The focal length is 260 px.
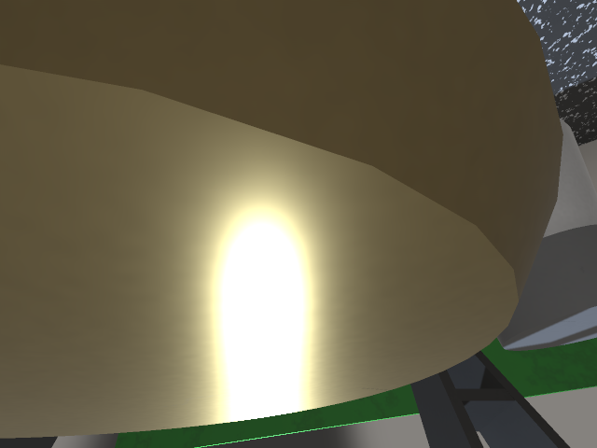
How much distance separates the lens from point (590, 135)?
0.573ft

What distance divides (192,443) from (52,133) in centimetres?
69.8

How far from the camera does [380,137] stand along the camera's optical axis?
0.5cm

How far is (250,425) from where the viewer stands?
1.638ft

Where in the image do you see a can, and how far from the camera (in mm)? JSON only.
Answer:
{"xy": [259, 203], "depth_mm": 5}

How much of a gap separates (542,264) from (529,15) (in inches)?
5.51

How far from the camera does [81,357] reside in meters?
0.01

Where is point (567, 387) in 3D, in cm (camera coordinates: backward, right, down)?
(-39.7, 41.2, 25.0)

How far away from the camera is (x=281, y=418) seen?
490 millimetres

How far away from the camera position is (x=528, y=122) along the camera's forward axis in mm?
8

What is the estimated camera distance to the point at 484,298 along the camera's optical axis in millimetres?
11

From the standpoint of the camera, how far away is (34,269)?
0.006 metres

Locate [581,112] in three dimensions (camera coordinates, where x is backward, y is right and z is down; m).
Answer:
(-0.160, 0.175, -0.069)
